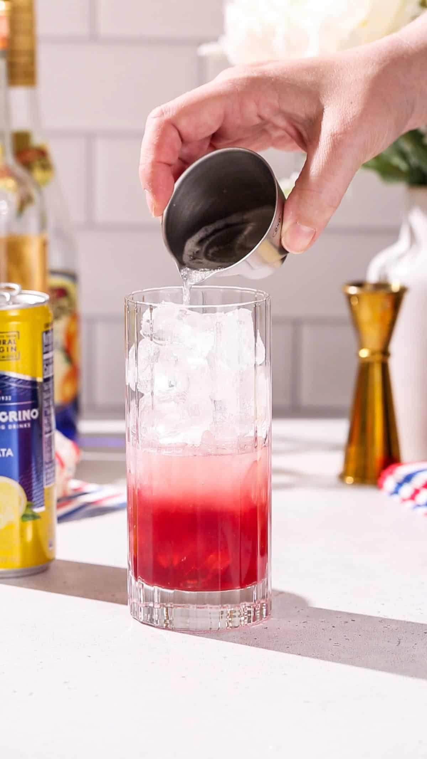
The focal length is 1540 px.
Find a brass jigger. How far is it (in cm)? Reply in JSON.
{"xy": [372, 383], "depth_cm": 85.8}
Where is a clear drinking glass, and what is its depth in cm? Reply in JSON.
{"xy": [199, 456], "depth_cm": 63.1}
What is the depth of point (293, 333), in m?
1.160
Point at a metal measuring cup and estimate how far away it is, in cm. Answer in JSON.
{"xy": [227, 215], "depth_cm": 68.7}
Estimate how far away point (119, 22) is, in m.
1.111
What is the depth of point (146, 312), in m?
0.634
